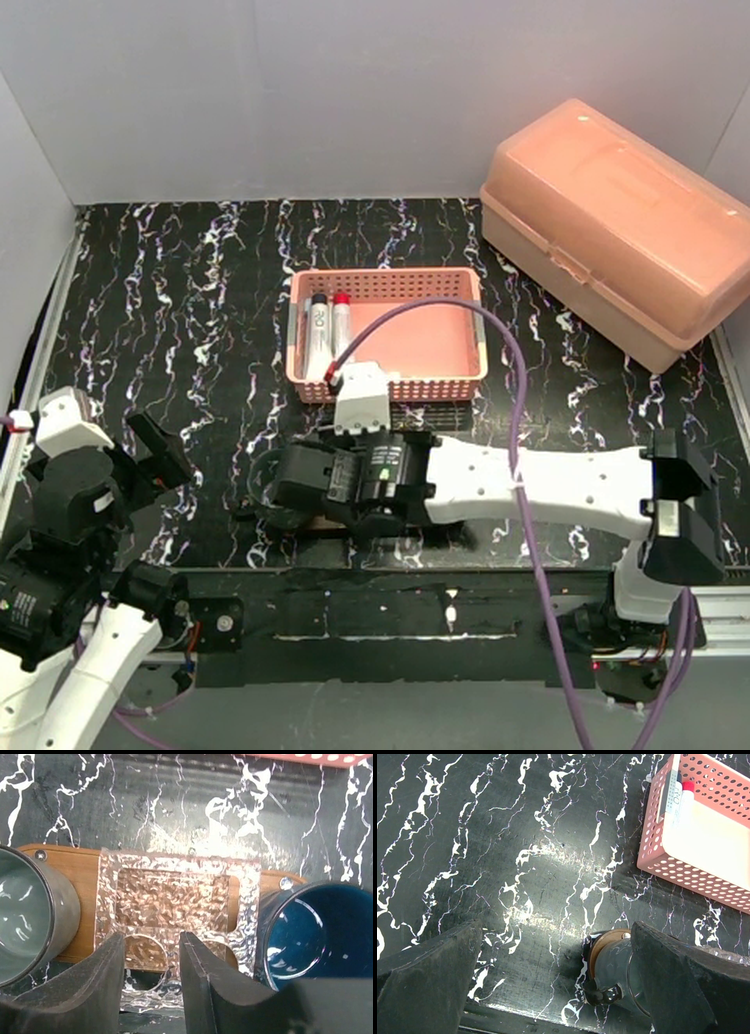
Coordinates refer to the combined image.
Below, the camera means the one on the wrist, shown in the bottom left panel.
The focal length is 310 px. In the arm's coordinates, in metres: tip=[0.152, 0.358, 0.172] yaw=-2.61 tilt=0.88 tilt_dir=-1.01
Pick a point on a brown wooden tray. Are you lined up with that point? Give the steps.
Brown wooden tray: pixel (81, 870)
Spot straight below the gripper: (144, 927)
Error right in the picture ≈ -0.059 m
Error up in the picture ≈ 0.044 m
Picture right, in the arm's axes = (cos(yaw), sin(yaw)) = (cos(-2.61), sin(-2.61)) = (-0.862, -0.507)
Picture up, in the arm's axes = (-sin(yaw), cos(yaw)) = (0.507, -0.862)
Move = error right · picture right + error up · picture up = -0.059 · (-0.862, -0.507) + 0.044 · (0.507, -0.862) = (0.073, -0.008) m
Goal = tip + move = (0.152, 0.358) + (0.073, -0.008) = (0.225, 0.350) m
Distance to move = √(0.073² + (-0.008)²) = 0.073 m
Lined up (within 0.02 m)? 0.073 ≥ 0.02, so no
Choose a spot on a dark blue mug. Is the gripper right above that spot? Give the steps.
Dark blue mug: pixel (329, 932)
Spot straight below the gripper: (144, 927)
Error right in the picture ≈ 0.150 m
Error up in the picture ≈ -0.009 m
Picture right, in the arm's axes = (cos(yaw), sin(yaw)) = (cos(-2.61), sin(-2.61)) = (-0.862, -0.507)
Picture up, in the arm's axes = (-sin(yaw), cos(yaw)) = (0.507, -0.862)
Move = error right · picture right + error up · picture up = 0.150 · (-0.862, -0.507) + (-0.009) · (0.507, -0.862) = (-0.134, -0.068) m
Goal = tip + move = (0.152, 0.358) + (-0.134, -0.068) = (0.018, 0.290) m
Distance to move = √((-0.134)² + (-0.068)²) = 0.150 m
Lined up (within 0.02 m)? 0.150 ≥ 0.02, so no
